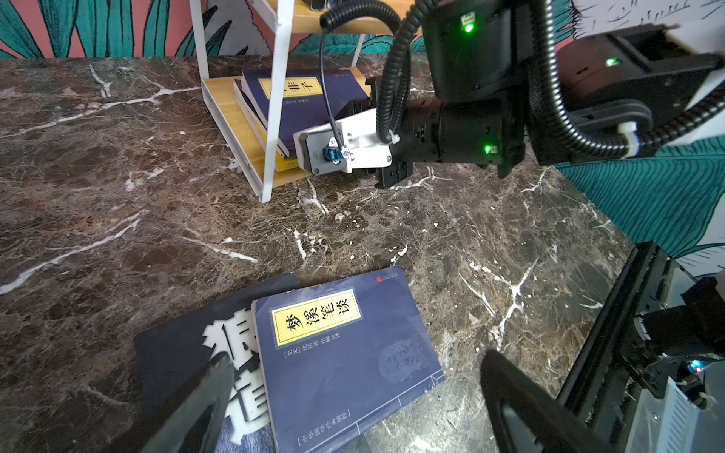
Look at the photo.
Q1. How far does the yellow label seen at x=303, y=319 lie from the point of view of this shot?
A1. About 25.4 centimeters.

Q2. What's the depth to the navy book seen at x=348, y=357?
A2. About 25.5 centimeters.

